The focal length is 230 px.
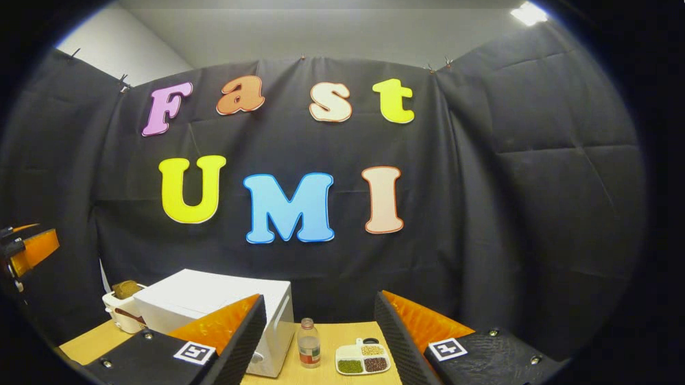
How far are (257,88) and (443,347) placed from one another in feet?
3.46

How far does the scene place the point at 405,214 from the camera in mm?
869

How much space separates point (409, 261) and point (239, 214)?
0.72 m

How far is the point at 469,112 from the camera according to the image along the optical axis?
29.60 inches

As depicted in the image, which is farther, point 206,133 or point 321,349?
point 206,133

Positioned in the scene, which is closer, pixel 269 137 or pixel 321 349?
pixel 321 349

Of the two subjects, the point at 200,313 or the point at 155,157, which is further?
the point at 155,157

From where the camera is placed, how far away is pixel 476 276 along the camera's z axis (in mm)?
624

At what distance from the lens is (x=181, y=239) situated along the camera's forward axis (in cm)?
70.9

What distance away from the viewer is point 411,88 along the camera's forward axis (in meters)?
0.95

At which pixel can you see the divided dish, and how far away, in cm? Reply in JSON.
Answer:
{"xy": [363, 358], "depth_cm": 46.2}

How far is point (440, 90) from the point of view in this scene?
0.94 m

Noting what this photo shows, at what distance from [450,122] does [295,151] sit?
709 millimetres

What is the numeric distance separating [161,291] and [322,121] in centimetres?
89.0

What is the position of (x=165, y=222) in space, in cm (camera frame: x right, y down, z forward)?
(-74.2, 13.2, 69.7)

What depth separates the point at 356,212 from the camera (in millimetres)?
840

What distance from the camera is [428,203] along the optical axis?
0.88 m

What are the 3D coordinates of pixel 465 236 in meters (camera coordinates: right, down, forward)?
(0.471, 0.175, 0.721)

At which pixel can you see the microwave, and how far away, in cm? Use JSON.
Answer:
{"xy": [208, 303], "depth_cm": 39.1}

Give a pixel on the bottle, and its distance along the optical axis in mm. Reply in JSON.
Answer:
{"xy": [308, 344], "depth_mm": 414}
